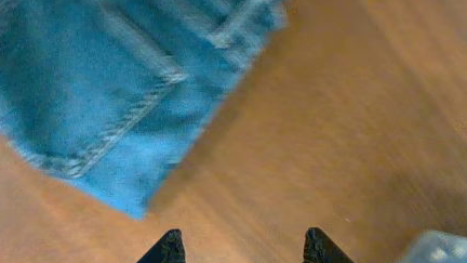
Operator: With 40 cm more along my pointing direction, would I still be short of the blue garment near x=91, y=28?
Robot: No
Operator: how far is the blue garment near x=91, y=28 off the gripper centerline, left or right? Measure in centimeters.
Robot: 12.6 cm to the left
